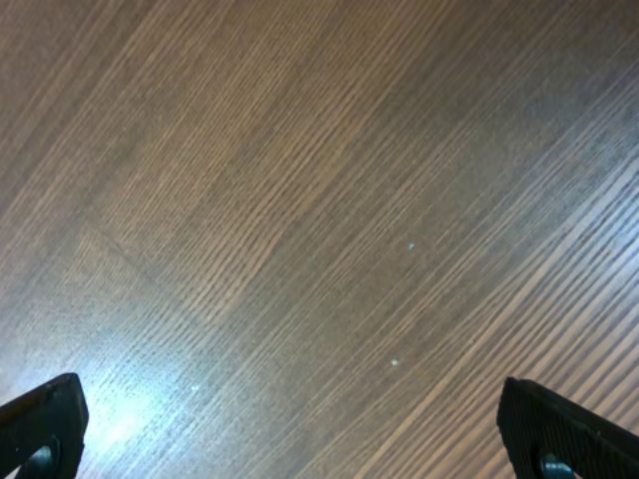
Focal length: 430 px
camera-to-point at (232, 123) distance	243 millimeters
range to the point at (539, 363)	243 millimeters
the point at (4, 125) z-depth	253 millimeters
lens-to-point at (426, 318) distance	245 millimeters
lens-to-point at (220, 370) distance	256 millimeters
spatial distance the point at (575, 140) to the point at (4, 125)	328 millimeters
